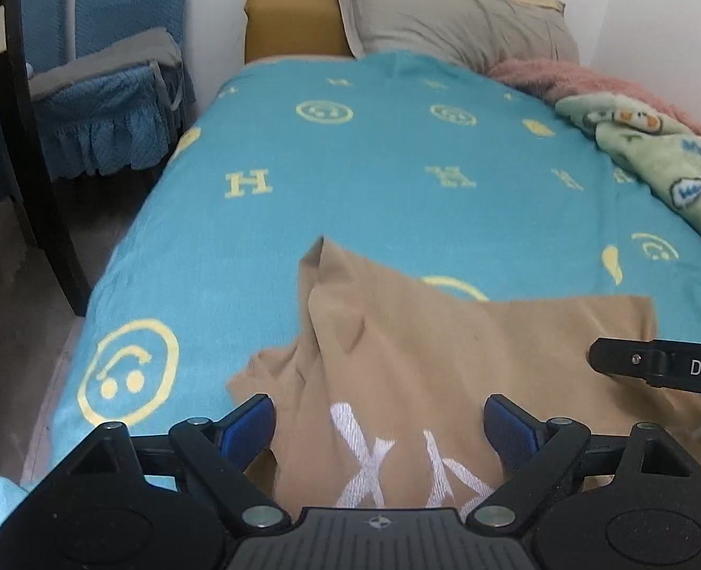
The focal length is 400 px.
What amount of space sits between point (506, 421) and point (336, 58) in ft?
2.82

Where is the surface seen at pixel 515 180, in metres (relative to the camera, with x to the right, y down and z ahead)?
(0.187, -0.122, 0.418)

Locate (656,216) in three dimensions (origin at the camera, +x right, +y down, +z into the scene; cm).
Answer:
(45.2, -11.0, 45.7)

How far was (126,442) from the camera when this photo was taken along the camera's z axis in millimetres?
81

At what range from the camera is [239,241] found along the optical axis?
291 millimetres

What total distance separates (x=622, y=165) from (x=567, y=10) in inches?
31.32

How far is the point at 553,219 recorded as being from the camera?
14.32 inches

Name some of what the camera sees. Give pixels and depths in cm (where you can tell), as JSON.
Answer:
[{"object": "pillow", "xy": [457, 15], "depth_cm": 77.3}, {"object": "bed", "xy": [377, 175], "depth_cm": 38.0}, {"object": "tan garment", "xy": [430, 361]}]

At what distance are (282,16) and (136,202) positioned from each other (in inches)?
25.21

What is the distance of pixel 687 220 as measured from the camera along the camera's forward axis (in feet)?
1.49

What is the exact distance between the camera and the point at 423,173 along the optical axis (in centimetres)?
39.5

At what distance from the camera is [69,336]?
686mm

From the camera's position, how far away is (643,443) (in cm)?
7.1

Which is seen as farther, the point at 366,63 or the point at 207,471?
the point at 366,63

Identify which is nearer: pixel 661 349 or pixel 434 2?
pixel 661 349

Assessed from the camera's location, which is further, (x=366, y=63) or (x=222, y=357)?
(x=366, y=63)

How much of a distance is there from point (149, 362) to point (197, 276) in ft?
0.25

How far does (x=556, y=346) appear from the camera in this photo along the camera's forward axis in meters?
0.20
